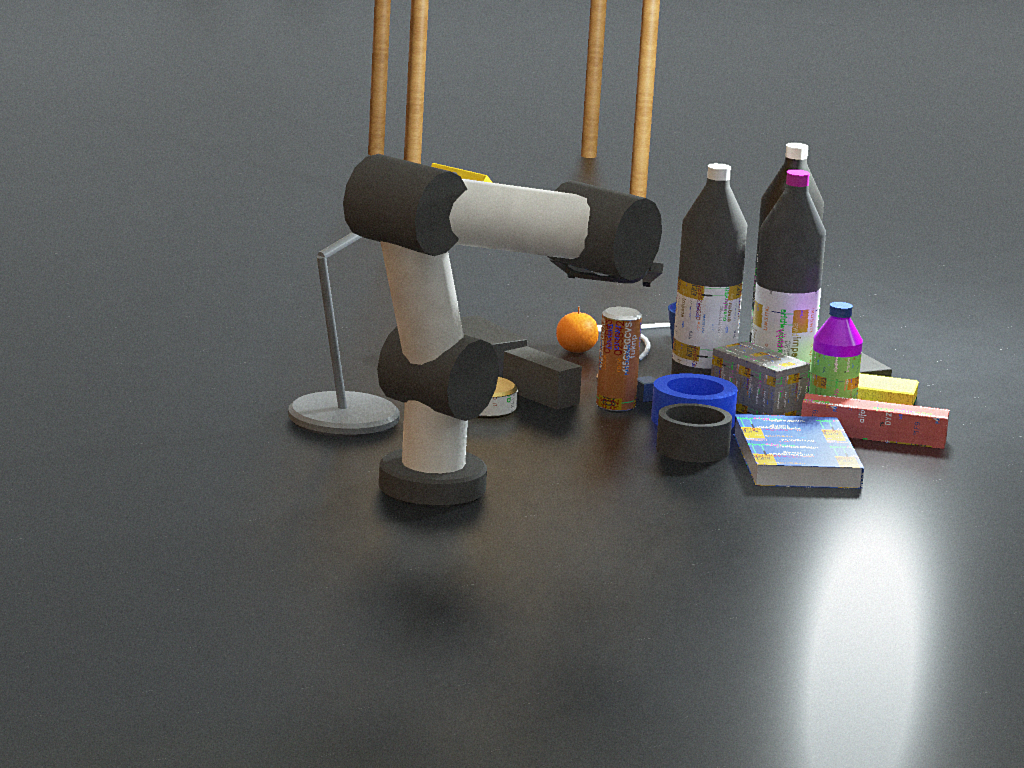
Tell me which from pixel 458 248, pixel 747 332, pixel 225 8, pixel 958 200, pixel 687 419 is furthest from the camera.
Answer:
pixel 225 8

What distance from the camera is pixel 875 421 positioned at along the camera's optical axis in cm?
415.0

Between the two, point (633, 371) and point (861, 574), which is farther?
point (633, 371)

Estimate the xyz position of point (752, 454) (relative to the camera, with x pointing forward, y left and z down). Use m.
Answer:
(3.991, -0.303, 0.089)

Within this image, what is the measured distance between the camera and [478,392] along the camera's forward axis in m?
3.82

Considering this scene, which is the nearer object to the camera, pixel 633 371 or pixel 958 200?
pixel 633 371

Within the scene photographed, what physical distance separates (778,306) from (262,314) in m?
0.78

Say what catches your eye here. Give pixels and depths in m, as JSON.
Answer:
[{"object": "sponge", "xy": [887, 389], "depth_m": 4.286}, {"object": "can", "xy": [619, 359], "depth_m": 4.184}]

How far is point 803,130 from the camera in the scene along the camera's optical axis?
5.88 meters

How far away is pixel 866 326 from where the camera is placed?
4.67 meters

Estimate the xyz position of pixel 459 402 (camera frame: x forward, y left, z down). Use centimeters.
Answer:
(379.1, 6.3, 2.2)

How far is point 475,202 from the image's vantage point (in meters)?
3.70

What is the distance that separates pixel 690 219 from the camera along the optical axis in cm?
424.9

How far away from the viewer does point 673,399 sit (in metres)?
4.14

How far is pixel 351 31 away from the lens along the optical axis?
21.378 ft

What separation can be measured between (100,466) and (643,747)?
3.250ft

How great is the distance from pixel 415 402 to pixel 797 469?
503 mm

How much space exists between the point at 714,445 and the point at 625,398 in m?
0.21
